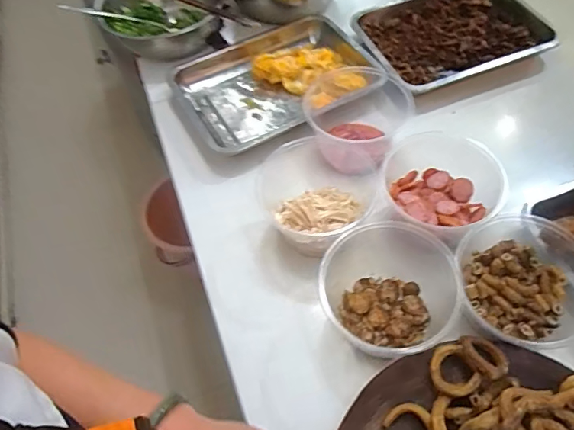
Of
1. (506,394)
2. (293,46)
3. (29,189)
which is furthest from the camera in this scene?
(29,189)

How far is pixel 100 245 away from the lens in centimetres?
182.2

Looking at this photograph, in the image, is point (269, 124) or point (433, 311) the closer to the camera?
point (433, 311)

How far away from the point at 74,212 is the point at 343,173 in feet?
4.677

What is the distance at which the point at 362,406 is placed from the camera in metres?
0.532

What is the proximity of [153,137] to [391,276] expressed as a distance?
135.4 centimetres

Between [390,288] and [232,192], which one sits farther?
[232,192]

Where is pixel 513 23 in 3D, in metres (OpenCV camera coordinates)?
(0.479, -0.406, 0.955)

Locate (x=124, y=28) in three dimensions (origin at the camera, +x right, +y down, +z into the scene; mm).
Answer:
(-331, -382, 972)

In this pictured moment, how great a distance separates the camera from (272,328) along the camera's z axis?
0.627 metres

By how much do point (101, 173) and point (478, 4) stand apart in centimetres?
147.0

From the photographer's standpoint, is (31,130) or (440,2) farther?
(31,130)

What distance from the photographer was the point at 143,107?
1836mm

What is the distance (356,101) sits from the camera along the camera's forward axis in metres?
0.834

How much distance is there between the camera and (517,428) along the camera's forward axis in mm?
436

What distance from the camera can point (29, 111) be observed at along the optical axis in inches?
74.05

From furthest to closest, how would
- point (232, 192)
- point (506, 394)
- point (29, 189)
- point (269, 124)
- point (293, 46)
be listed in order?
point (29, 189), point (293, 46), point (269, 124), point (232, 192), point (506, 394)

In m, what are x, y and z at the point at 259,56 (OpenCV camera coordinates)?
(-0.053, -0.318, 0.937)

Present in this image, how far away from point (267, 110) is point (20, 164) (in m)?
1.387

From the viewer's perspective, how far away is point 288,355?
613 millimetres

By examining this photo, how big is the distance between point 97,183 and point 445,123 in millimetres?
1448

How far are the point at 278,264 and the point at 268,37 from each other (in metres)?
0.513

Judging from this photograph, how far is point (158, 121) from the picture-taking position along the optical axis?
928 mm
